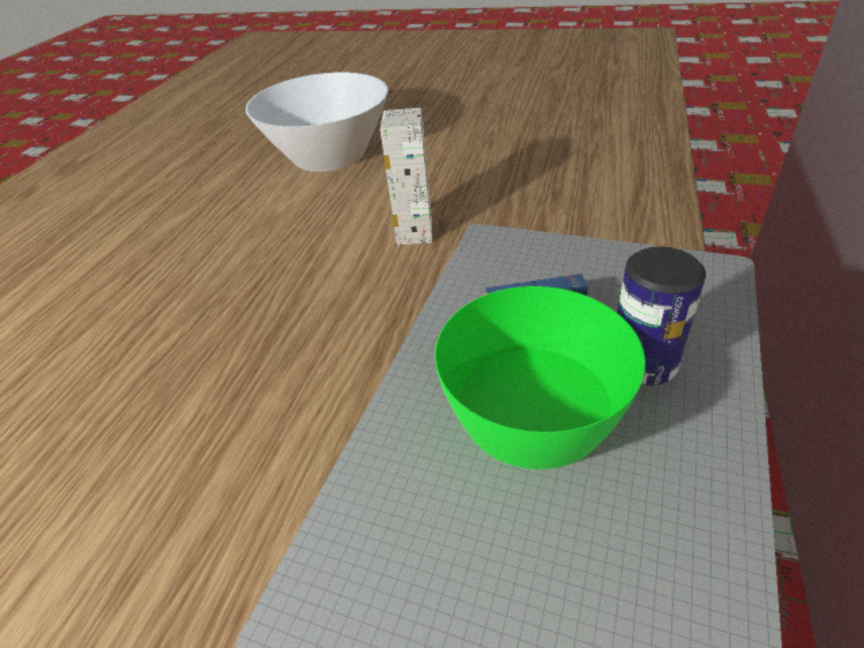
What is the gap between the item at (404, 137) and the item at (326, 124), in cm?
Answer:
15.8
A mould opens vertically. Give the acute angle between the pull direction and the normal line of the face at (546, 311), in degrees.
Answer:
77
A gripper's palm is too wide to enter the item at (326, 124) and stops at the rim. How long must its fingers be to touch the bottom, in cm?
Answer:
9.2
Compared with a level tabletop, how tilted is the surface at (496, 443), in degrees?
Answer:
75
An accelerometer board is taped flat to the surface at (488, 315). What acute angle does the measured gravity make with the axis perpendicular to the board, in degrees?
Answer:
78
